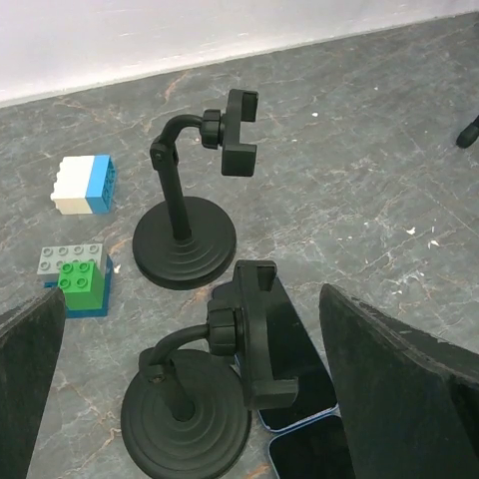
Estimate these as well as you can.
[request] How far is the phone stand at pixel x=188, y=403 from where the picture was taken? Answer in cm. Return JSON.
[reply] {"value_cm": 34.5}
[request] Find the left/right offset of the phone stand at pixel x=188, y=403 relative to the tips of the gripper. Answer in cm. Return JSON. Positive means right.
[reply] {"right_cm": -0.7}
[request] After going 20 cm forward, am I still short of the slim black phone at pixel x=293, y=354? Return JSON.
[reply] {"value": false}
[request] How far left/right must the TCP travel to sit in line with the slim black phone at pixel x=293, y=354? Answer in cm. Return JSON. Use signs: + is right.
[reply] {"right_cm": 8.8}
